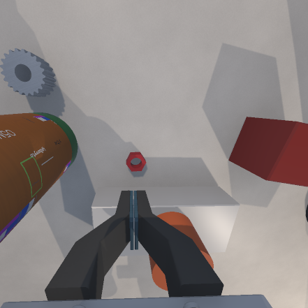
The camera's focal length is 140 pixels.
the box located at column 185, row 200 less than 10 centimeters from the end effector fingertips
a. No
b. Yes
b
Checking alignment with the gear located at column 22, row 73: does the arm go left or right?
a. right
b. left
b
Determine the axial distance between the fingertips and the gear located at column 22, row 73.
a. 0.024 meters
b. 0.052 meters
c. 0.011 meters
a
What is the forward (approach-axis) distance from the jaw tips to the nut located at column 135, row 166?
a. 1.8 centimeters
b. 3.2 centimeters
b
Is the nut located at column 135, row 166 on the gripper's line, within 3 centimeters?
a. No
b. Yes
b
